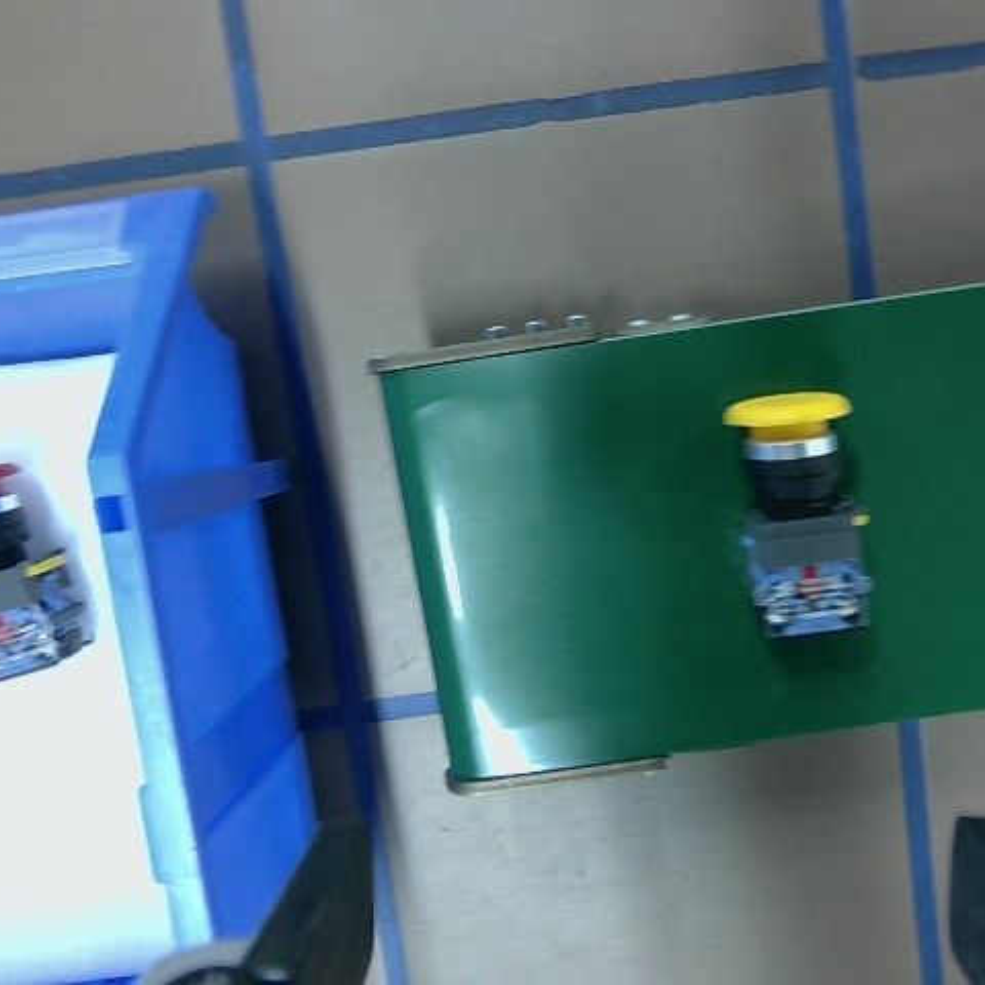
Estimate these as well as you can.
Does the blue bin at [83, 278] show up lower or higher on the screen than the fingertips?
higher
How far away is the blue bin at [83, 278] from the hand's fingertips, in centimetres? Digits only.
28.7
